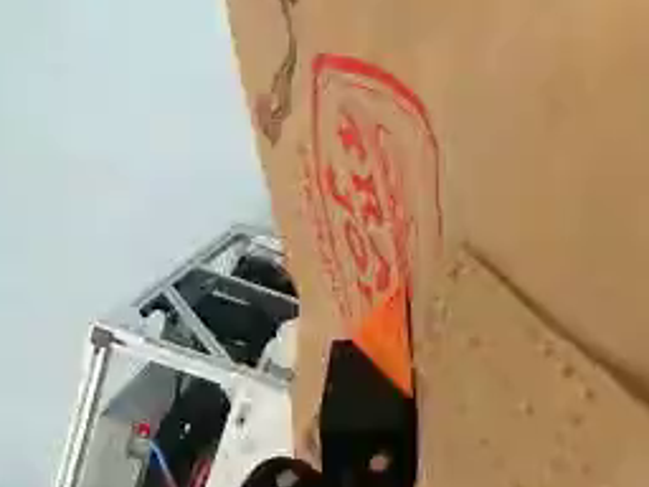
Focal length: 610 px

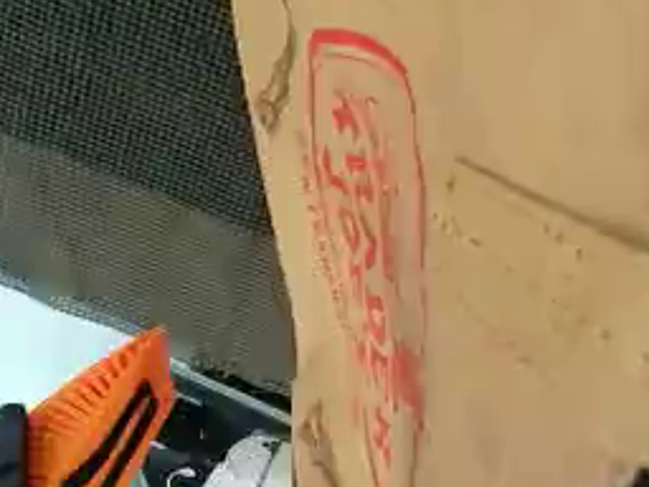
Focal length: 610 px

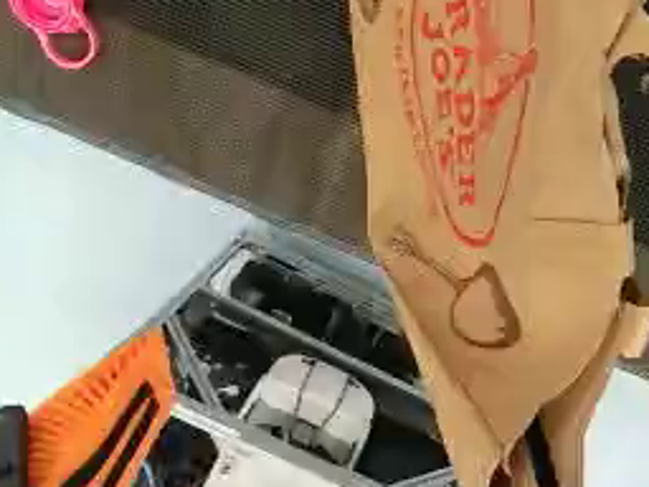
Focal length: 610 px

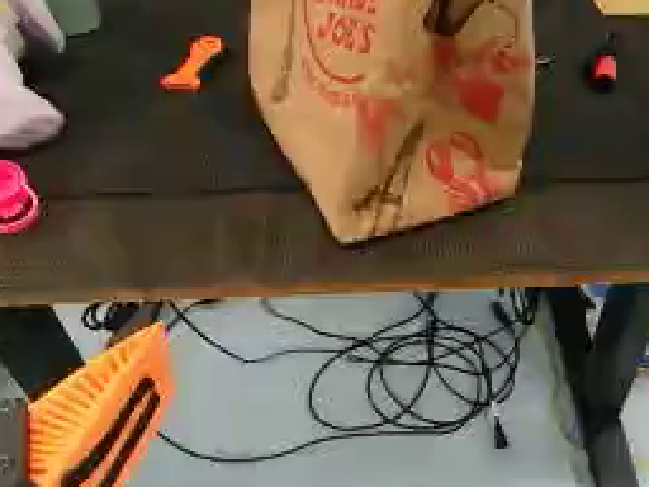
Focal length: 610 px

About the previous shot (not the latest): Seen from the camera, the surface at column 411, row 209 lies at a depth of 44 cm.
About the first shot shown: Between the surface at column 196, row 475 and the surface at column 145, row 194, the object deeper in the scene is the surface at column 145, row 194.
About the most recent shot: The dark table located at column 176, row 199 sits 59 cm from the camera.
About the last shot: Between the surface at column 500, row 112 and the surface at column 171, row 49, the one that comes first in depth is the surface at column 500, row 112.
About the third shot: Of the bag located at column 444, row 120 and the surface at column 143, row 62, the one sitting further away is the surface at column 143, row 62.
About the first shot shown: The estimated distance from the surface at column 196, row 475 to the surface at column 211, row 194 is 60 cm.
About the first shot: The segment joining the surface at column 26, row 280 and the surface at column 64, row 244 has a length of 12 cm.
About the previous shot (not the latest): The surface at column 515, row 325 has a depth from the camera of 27 cm.
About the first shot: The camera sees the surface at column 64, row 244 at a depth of 136 cm.
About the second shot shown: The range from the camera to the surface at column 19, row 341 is 137 cm.
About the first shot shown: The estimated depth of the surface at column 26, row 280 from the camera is 139 cm.
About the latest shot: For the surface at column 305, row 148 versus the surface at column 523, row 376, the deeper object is the surface at column 523, row 376.
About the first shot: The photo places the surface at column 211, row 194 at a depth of 127 cm.
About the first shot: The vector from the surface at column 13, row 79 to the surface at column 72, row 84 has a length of 12 cm.
